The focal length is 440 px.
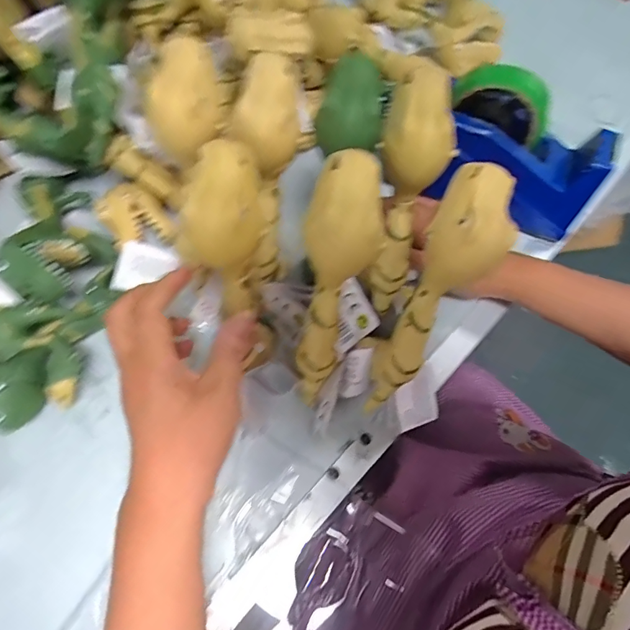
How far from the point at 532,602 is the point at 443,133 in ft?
0.877

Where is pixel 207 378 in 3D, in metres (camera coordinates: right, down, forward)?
(-0.062, 0.037, 0.254)

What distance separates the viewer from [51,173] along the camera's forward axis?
42.6 centimetres

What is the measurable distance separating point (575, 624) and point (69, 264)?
16.35 inches

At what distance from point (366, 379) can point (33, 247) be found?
294mm

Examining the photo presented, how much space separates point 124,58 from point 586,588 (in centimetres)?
54.9

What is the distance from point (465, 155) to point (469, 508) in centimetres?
31.4

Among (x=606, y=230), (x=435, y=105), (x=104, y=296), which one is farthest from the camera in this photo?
(x=606, y=230)

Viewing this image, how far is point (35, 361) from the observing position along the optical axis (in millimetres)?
360

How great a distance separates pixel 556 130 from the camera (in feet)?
4.013

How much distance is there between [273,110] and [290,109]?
0.013m

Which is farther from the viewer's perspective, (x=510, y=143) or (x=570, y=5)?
(x=570, y=5)

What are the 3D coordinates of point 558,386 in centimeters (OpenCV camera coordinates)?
(60.1, 17.7, 107.4)

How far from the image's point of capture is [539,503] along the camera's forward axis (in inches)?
14.34

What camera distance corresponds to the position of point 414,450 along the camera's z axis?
1.463 ft

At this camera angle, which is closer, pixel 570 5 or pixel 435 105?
pixel 435 105

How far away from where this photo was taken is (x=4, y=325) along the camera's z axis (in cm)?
33.7

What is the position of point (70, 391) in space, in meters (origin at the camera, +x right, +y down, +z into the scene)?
(-0.196, 0.061, 0.352)

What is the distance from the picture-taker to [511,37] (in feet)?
2.959

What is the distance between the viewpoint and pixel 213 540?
34.9 centimetres

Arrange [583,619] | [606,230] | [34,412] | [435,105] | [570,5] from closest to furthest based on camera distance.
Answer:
[583,619], [435,105], [34,412], [570,5], [606,230]

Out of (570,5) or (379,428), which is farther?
(570,5)

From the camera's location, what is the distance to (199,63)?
28.3cm
